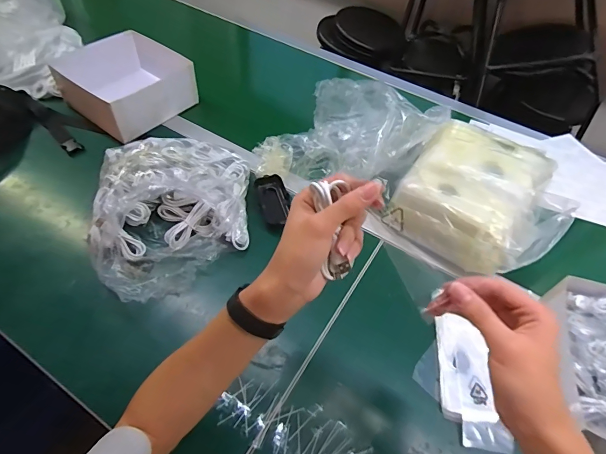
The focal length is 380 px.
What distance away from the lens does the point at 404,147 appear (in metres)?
0.62

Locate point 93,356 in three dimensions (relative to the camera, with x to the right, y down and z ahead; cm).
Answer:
(-29.3, 18.1, 52.7)

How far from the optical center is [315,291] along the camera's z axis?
35.6 cm

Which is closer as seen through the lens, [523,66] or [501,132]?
[501,132]

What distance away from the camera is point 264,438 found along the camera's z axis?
456 millimetres

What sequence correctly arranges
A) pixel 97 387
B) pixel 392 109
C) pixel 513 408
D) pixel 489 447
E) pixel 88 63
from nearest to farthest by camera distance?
pixel 513 408 < pixel 489 447 < pixel 97 387 < pixel 392 109 < pixel 88 63

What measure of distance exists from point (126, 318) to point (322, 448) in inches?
12.64

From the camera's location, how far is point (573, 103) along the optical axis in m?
1.24

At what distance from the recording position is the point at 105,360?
529 mm

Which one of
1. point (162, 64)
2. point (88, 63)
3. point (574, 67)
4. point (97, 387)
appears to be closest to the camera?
point (97, 387)

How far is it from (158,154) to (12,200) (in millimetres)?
278

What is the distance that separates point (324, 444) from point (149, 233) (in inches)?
16.65

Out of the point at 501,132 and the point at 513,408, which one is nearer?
the point at 513,408

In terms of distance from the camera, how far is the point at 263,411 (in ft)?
1.55

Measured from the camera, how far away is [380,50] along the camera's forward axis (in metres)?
1.56

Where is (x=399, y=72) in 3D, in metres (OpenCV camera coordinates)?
(0.398, -0.636, 1.550)

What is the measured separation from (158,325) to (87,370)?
108mm

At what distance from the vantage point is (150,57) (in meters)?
0.91

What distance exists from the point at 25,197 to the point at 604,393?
887 mm

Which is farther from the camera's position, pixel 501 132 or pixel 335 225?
pixel 501 132

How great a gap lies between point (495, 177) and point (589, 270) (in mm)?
302

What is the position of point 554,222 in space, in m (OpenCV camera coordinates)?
(0.345, -0.006, 0.519)

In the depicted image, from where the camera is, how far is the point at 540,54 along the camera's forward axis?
122.1cm
